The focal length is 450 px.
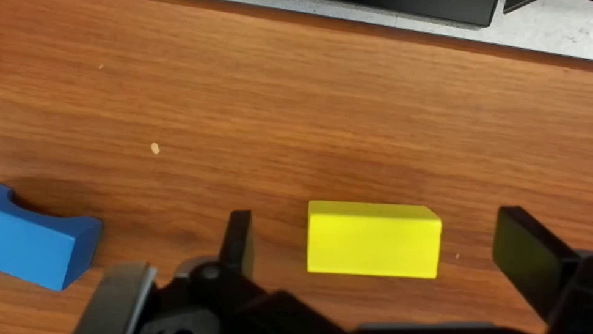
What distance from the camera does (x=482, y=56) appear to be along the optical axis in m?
0.22

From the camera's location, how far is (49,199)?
0.25 meters

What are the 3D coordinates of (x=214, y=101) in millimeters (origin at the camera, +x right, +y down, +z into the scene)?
(-43, -34, 233)

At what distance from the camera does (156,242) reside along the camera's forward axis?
247mm

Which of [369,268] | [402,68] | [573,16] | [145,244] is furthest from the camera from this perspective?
[573,16]

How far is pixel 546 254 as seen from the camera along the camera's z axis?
12.7cm

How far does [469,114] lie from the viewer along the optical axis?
0.744 ft

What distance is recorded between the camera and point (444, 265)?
0.24m

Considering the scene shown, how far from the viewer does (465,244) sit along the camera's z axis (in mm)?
238

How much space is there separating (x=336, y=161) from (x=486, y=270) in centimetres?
10.0

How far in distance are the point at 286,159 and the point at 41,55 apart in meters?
0.14

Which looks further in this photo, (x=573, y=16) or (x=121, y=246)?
(x=573, y=16)

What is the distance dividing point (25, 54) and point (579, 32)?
3.494 feet

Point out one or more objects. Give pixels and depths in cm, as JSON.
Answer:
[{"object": "yellow block", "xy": [373, 241], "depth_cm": 16.9}, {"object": "blue arch", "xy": [19, 239], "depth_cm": 21.8}]

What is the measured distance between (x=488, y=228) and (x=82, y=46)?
0.23 m

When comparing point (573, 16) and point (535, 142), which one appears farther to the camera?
point (573, 16)

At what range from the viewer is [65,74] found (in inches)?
9.24

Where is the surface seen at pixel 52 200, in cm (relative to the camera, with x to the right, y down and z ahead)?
(-13.3, 1.8, 24.6)
